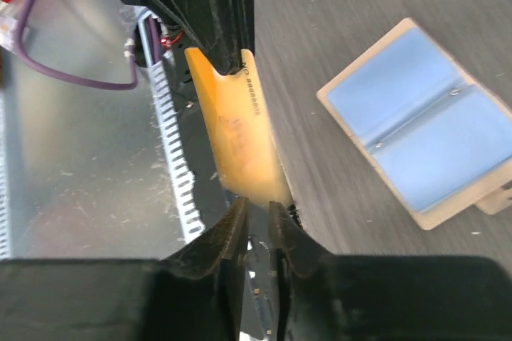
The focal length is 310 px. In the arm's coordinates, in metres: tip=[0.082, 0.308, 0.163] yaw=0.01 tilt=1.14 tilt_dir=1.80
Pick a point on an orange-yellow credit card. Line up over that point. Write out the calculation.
Orange-yellow credit card: at (230, 94)
Where the gripper would land: (329, 220)
Error right in the image ≈ -0.002 m
Error up in the image ≈ 0.050 m
Image right, in the arm's axes = (cos(yaw), sin(yaw)) = (cos(0.01), sin(0.01)) = (1.000, 0.010)
Image up, in the arm's axes = (-sin(yaw), cos(yaw)) = (-0.010, 1.000)
Move = error right × image right + error up × image up = -0.002 × (1.000, 0.010) + 0.050 × (-0.010, 1.000) = (-0.003, 0.050) m
New position = tip + move = (0.082, 0.308) + (-0.003, 0.050) = (0.079, 0.358) m
Distance to move = √((-0.003)² + 0.050²) = 0.050 m
Lined up before the move (within 0.02 m)? 0.050 ≥ 0.02, so no
